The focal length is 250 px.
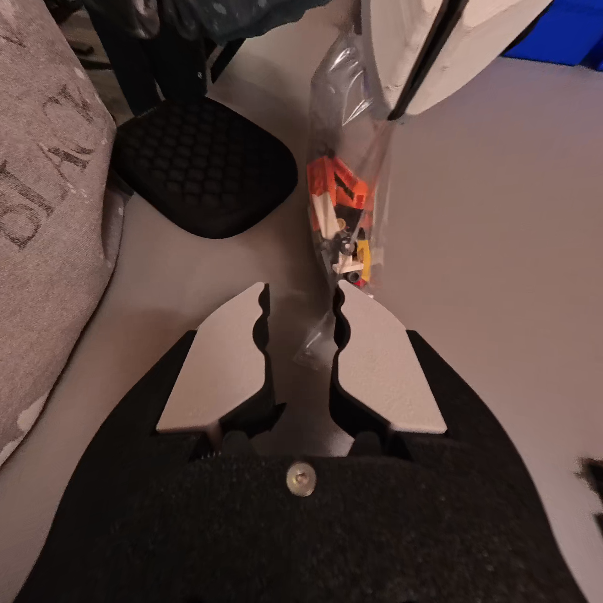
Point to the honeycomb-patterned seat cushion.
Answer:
(202, 176)

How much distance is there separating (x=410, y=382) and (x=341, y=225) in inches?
4.11

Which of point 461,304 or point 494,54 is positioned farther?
point 461,304

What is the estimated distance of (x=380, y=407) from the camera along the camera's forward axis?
0.067 m

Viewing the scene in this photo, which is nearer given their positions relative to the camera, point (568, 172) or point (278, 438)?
point (278, 438)

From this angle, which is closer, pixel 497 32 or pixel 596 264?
pixel 497 32

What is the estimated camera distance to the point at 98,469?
5.4cm

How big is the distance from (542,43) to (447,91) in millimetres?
439

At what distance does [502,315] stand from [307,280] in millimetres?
148

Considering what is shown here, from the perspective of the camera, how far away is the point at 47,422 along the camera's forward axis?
0.158m

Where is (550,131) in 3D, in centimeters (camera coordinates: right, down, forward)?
(27.1, -18.5, 27.6)

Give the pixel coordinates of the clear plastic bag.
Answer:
(345,137)

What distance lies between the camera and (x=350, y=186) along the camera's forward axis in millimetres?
127

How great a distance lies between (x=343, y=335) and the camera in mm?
99

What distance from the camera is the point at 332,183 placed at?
150 mm

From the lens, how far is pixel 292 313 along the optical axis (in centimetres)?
18.9

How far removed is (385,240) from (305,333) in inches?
4.23

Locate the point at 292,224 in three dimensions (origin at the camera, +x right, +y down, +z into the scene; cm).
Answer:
(-0.8, -6.8, 22.3)

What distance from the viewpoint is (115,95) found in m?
1.400
